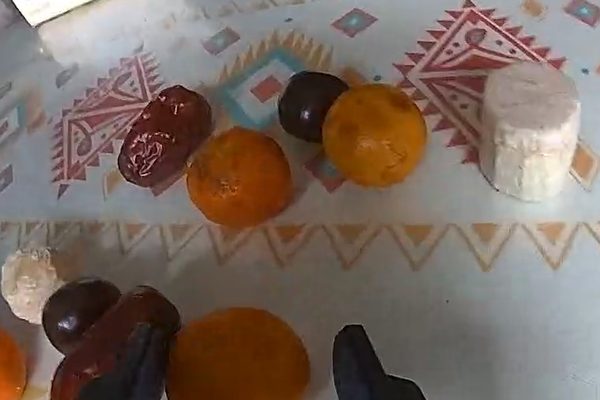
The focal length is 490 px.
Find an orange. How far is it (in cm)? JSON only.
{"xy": [237, 380], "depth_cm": 10.8}
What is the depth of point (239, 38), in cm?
24.5
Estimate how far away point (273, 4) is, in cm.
25.4
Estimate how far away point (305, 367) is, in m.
0.120
